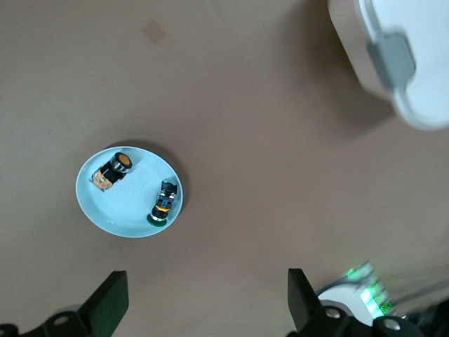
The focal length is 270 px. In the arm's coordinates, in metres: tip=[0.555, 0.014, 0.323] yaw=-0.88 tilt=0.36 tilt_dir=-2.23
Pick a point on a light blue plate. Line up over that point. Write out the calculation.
Light blue plate: at (119, 210)
Spot straight below the gripper: (204, 126)
Gap right in the picture ~ -0.169 m
Gap up in the picture ~ -0.156 m
Picture right, in the arm's axes = (cos(yaw), sin(yaw)) = (cos(-0.88), sin(-0.88)) = (0.637, -0.771)
Picture up, in the arm's axes = (-sin(yaw), cos(yaw)) = (0.771, 0.637)
Move = gap right * picture right + gap up * picture up = -0.169 * (0.637, -0.771) + (-0.156) * (0.771, 0.637) = (-0.228, 0.031) m
Target = tip + move = (0.555, 0.014) + (-0.228, 0.031) = (0.327, 0.045) m
Length of the move = sqrt((-0.228)**2 + 0.031**2) = 0.230 m
Lined up to begin with (within 0.02 m)? 0.230 >= 0.02, so no
